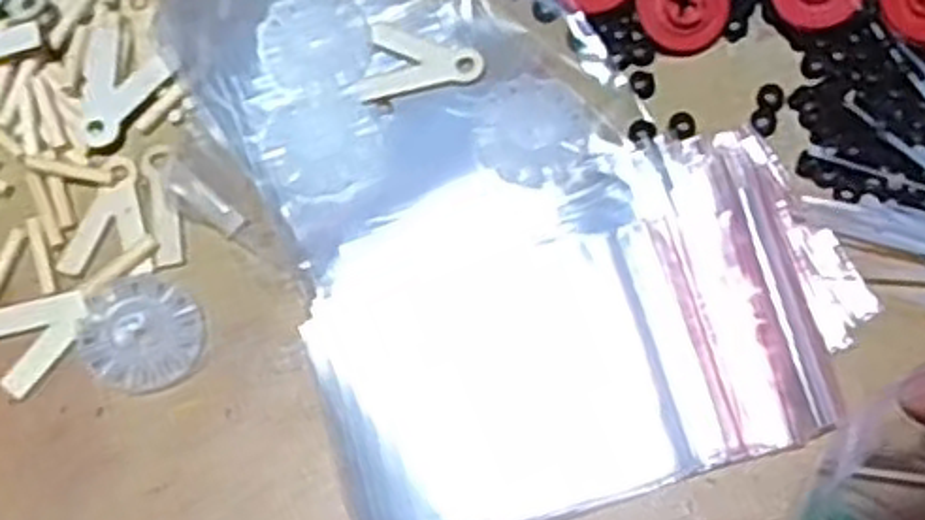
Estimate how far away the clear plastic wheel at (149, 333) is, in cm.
35.2
